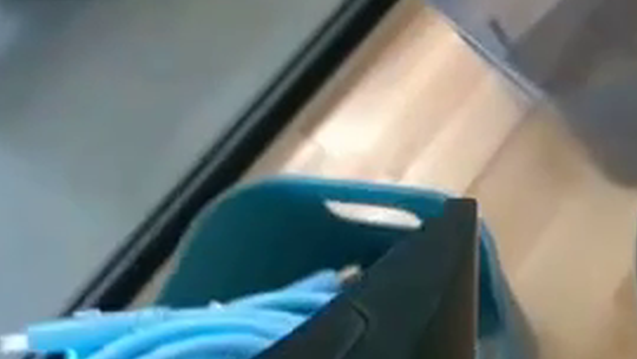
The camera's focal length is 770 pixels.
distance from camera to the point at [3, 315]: 2.2 meters
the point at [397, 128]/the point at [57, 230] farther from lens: the point at [57, 230]
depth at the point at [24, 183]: 2.4 meters
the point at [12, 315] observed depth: 2.1 meters
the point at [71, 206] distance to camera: 2.2 meters
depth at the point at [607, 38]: 0.4 meters
